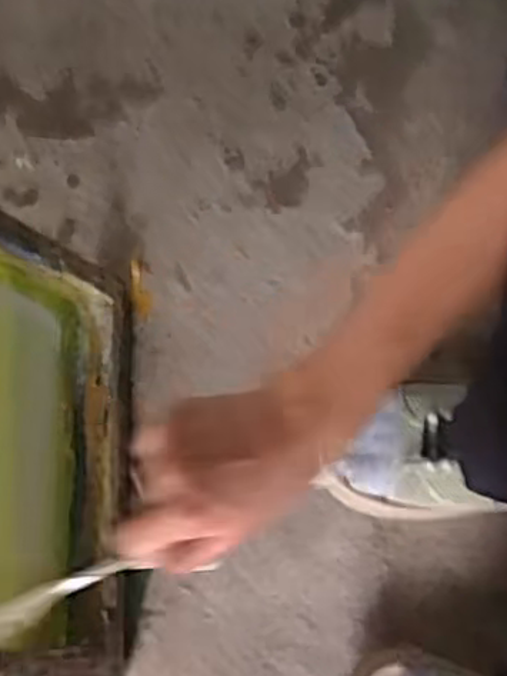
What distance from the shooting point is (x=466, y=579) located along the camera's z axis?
0.669 meters

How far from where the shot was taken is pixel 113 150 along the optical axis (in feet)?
2.638

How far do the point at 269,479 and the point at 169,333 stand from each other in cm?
31.5

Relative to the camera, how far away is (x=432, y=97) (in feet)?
2.700

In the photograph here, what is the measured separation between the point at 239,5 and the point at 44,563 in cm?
55.5

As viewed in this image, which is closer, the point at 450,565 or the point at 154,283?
the point at 450,565

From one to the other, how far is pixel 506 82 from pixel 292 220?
269 millimetres

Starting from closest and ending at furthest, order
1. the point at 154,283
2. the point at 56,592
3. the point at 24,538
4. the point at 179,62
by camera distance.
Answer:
the point at 56,592 < the point at 24,538 < the point at 154,283 < the point at 179,62

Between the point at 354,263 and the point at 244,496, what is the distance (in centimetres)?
36.4

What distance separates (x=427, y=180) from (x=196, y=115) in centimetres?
22.5

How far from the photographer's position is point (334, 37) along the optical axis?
82.9cm

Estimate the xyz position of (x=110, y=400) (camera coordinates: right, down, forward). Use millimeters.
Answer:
(-109, 45, 675)

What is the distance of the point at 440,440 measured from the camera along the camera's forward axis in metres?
0.629

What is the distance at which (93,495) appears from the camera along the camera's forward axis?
0.658m

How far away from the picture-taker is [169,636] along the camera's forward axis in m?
0.650

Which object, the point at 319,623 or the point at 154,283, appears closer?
the point at 319,623

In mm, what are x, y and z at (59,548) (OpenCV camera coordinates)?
(-138, 145, 646)

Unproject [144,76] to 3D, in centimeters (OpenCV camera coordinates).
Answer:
(-10.6, -25.5, 81.7)

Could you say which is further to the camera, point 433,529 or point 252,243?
point 252,243

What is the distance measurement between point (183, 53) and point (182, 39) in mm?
19

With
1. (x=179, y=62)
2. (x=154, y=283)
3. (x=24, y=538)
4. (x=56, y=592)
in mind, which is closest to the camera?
(x=56, y=592)

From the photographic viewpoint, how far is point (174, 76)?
809mm

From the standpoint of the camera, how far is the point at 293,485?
1.415 ft
